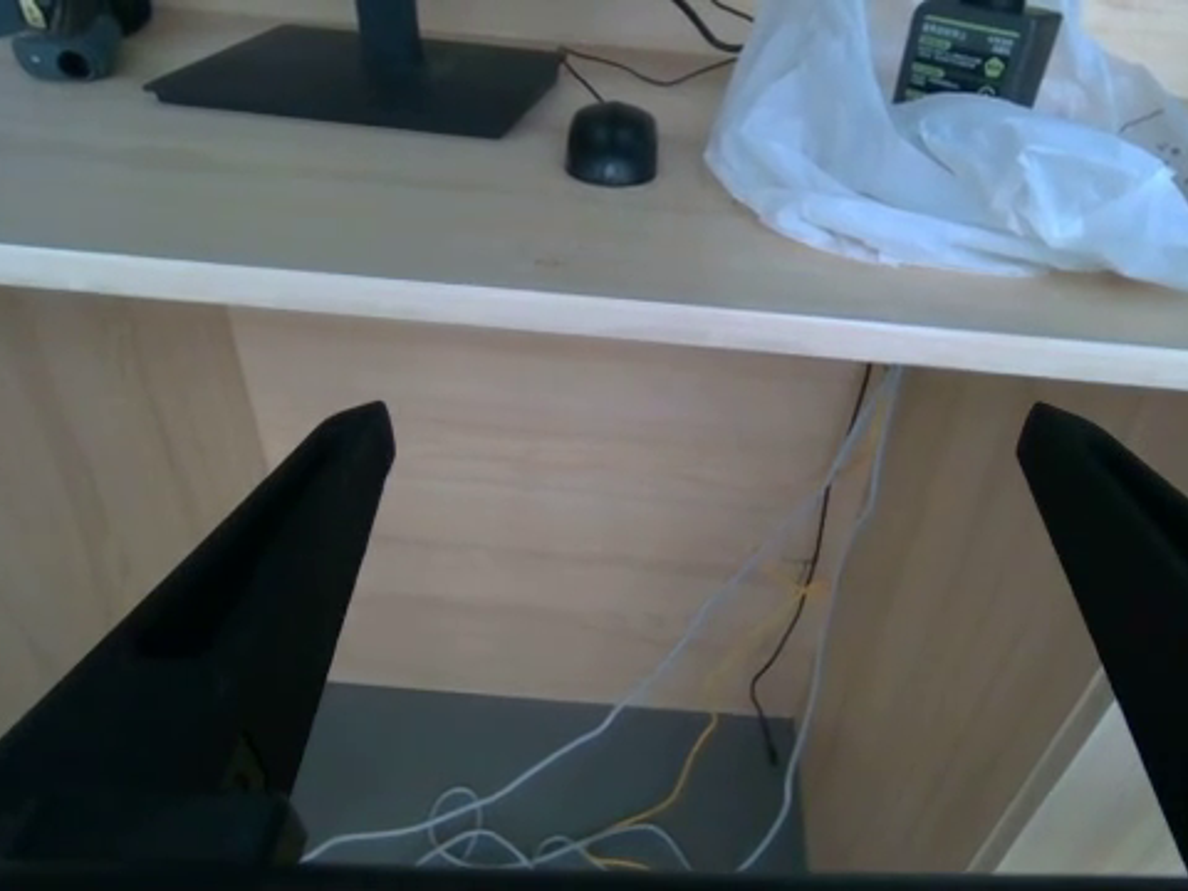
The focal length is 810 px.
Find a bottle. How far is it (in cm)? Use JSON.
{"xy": [981, 45], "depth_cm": 38.0}
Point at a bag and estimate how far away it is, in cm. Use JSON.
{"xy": [976, 184], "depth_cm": 32.9}
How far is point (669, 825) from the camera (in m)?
1.091
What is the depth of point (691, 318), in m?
0.337
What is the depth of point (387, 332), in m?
0.853
